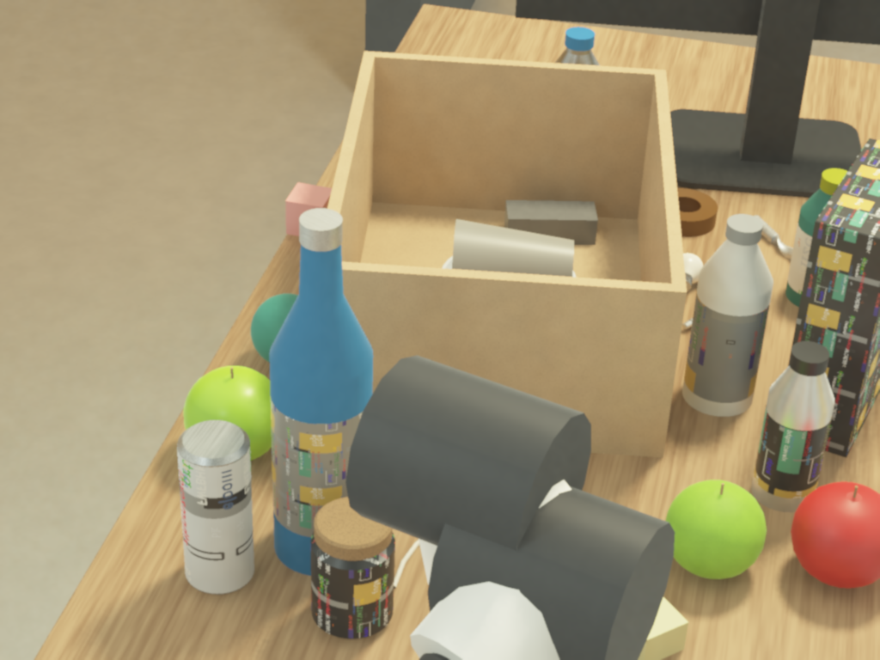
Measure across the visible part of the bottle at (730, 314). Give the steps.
True span ≈ 6.1 cm
Endpoints: (695, 309), (766, 321)
Span in the image = √((766 − 695)² + (321 − 309)²) = 72 px
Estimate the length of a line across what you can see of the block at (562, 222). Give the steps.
True span ≈ 9.3 cm
Endpoints: (504, 221), (596, 223)
Span in the image = √((596 − 504)² + (223 − 221)²) = 92 px
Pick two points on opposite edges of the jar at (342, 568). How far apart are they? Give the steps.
True span ≈ 6.0 cm
Endpoints: (311, 568), (394, 568)
Span in the image = 394 − 311 = 83 px
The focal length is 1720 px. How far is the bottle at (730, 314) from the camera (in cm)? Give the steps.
Distance from the camera = focal length × true span ÷ span in the image = 1720 × 6.1 ÷ 72 = 145.7 cm
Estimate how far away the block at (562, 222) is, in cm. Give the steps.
Distance from the camera = focal length × true span ÷ span in the image = 1720 × 9.3 ÷ 92 = 173.9 cm
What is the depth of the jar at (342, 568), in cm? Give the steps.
Distance from the camera = focal length × true span ÷ span in the image = 1720 × 6.0 ÷ 83 = 124.3 cm
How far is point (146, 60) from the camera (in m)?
3.801
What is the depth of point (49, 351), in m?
2.895
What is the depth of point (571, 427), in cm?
83.1
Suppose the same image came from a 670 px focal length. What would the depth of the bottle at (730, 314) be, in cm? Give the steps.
Distance from the camera = focal length × true span ÷ span in the image = 670 × 6.1 ÷ 72 = 56.8 cm
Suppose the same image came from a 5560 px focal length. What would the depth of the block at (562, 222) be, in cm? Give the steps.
Distance from the camera = focal length × true span ÷ span in the image = 5560 × 9.3 ÷ 92 = 562.0 cm
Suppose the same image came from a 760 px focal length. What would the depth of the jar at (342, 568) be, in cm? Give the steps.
Distance from the camera = focal length × true span ÷ span in the image = 760 × 6.0 ÷ 83 = 54.9 cm
